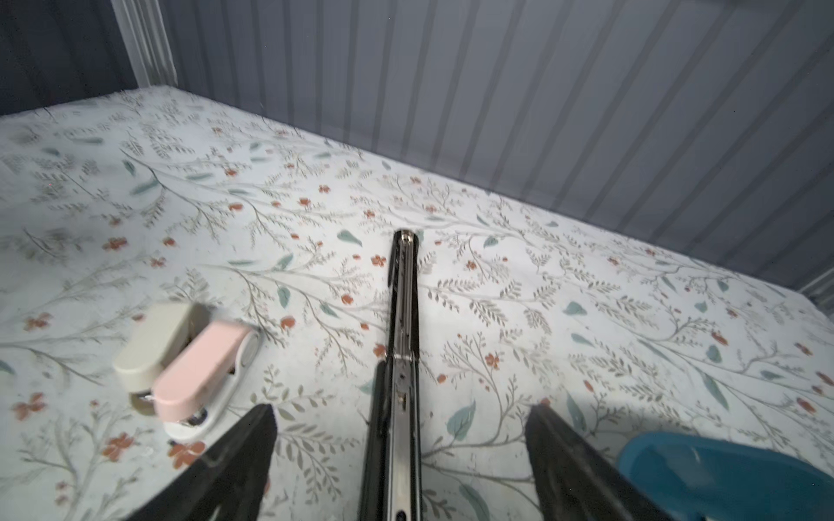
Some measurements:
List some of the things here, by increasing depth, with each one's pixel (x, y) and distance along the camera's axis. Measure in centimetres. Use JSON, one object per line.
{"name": "pink stapler", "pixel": [190, 395], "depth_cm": 15.3}
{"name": "beige stapler", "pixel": [167, 329], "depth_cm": 17.6}

